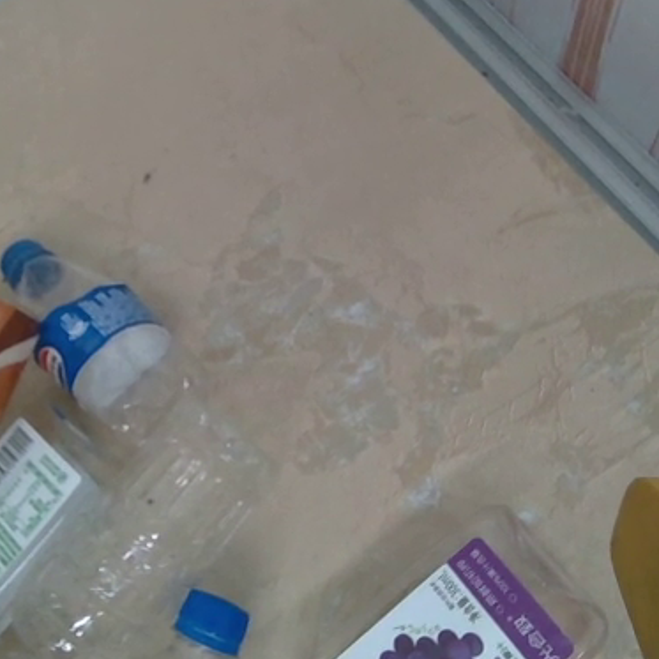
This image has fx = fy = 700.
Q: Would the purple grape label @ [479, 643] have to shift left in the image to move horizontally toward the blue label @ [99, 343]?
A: yes
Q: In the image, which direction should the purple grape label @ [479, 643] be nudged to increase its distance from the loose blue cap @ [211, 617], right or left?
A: right
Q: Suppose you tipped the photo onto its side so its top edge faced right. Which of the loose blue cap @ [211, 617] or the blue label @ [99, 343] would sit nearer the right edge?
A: the blue label
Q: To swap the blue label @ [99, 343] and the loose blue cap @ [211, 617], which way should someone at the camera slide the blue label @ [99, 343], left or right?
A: right
